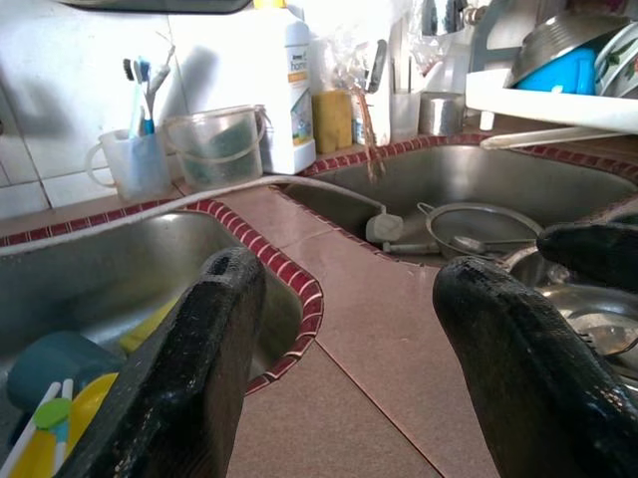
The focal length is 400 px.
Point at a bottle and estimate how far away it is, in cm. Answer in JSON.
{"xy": [282, 39], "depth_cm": 47.8}
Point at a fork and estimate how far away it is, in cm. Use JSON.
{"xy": [608, 339], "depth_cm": 24.2}
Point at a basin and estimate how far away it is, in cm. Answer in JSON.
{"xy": [94, 286], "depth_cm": 46.7}
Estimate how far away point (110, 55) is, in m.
0.48
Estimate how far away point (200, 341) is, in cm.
6.4
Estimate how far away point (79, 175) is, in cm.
50.2
